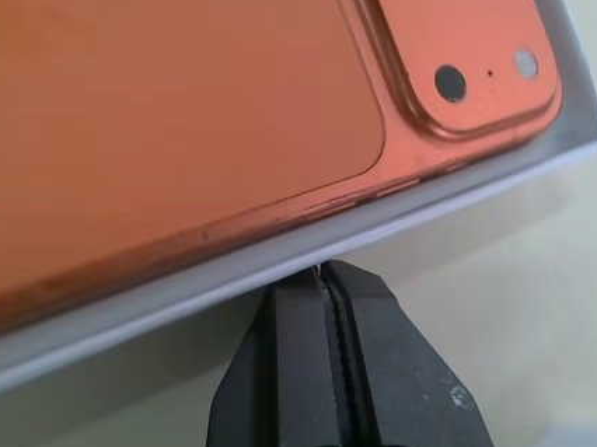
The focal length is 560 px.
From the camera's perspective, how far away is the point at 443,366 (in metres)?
0.069

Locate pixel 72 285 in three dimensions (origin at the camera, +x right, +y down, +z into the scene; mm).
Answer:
(-29, 8, 68)

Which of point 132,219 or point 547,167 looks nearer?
point 132,219

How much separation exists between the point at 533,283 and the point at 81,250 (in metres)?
0.104

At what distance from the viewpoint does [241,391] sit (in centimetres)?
6.5

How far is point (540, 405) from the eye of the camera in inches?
4.85

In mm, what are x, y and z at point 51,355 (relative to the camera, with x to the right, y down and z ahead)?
(-31, 17, 67)

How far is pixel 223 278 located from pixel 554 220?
0.096 meters

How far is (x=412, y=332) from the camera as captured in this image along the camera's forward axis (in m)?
0.073

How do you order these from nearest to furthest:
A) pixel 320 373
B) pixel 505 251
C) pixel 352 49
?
1. pixel 320 373
2. pixel 352 49
3. pixel 505 251

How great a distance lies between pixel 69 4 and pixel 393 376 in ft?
0.206

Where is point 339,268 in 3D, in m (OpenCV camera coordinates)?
(0.006, 0.007, 0.088)

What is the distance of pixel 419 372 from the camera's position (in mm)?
67

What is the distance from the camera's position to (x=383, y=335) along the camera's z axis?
7.1 centimetres

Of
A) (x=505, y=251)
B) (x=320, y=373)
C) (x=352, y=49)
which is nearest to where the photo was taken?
(x=320, y=373)

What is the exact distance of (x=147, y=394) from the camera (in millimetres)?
82

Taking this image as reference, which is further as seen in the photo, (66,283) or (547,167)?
(547,167)

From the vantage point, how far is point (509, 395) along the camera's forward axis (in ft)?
0.394

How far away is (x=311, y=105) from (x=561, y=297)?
0.085 meters

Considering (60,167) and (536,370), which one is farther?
(536,370)

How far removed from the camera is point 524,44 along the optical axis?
0.107 meters
